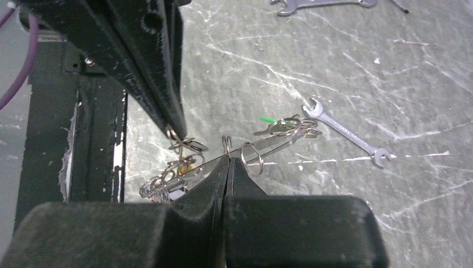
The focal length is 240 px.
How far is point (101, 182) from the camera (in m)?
0.317
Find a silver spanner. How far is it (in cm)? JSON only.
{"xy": [376, 152], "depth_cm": 39.9}
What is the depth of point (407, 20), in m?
0.487
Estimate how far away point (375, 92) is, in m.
0.432
